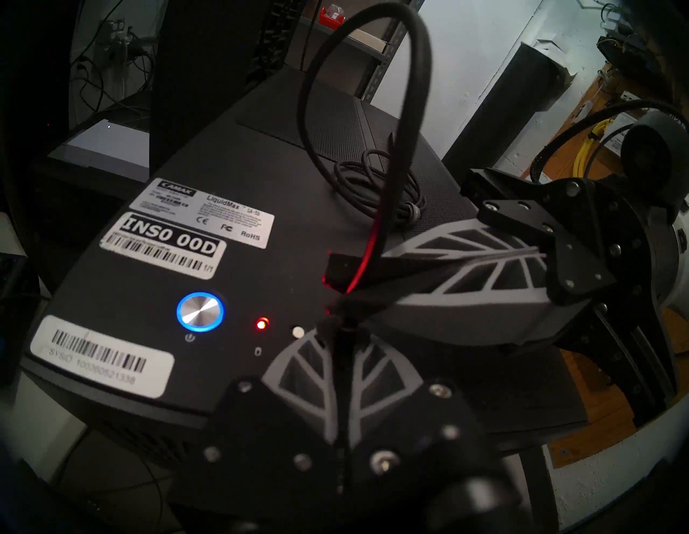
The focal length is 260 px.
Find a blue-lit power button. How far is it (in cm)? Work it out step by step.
Position in the image: (200, 311)
Edge pixels: (176, 312), (224, 312)
Apparent size = 224 - 176 = 48 px
Real size: about 1.8 cm
Depth = focal length * real size / apparent size = 260 * 1.8 / 48 = 9.8 cm
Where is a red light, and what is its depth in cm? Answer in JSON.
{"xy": [262, 323], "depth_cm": 10.7}
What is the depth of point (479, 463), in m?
0.05
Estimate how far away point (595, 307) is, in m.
0.09
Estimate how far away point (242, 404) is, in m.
0.07
